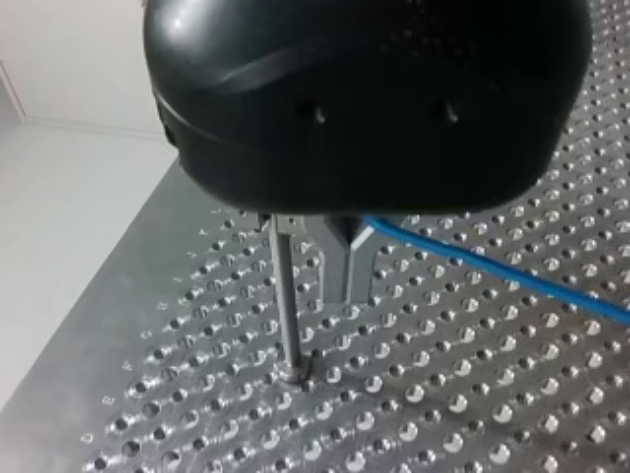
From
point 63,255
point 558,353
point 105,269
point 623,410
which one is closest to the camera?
point 623,410

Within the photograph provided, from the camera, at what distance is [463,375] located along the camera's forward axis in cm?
29.4

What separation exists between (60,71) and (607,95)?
4.704ft

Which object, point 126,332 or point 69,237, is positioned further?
point 69,237

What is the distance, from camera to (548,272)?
0.34 meters

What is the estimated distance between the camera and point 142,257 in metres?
0.36

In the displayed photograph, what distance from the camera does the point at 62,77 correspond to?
5.110 feet

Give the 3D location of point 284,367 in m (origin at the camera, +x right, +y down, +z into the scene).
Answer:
(-0.015, 0.065, 0.294)

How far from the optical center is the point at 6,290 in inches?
50.10

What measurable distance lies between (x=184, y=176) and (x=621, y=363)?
0.938 feet

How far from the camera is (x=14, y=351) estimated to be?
3.821 feet

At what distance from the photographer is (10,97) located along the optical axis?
5.421 ft

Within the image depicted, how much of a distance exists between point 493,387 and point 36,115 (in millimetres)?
1687

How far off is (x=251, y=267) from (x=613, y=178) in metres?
0.24

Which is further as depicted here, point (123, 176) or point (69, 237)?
point (123, 176)

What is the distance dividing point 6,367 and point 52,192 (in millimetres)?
505

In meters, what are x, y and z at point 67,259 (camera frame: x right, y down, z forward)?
(-0.554, 0.051, 1.330)

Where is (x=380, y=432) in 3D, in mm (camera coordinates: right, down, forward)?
(30, 90, 274)

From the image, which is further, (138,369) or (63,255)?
(63,255)

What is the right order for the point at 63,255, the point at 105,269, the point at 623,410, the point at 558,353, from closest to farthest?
the point at 623,410 → the point at 558,353 → the point at 105,269 → the point at 63,255

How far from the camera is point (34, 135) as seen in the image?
1660 mm

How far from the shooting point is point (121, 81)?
1521 millimetres

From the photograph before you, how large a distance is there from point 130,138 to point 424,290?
1.45m
